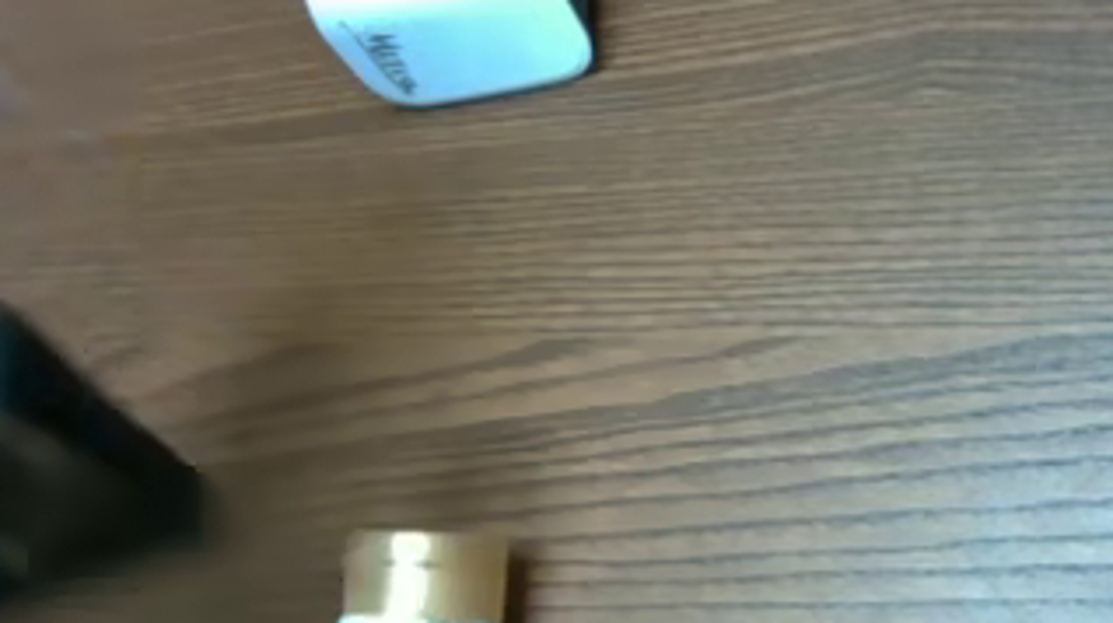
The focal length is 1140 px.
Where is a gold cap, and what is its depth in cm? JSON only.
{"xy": [414, 575], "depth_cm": 32.8}
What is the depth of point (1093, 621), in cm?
30.8
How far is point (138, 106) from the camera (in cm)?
47.5
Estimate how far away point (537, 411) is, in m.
0.379
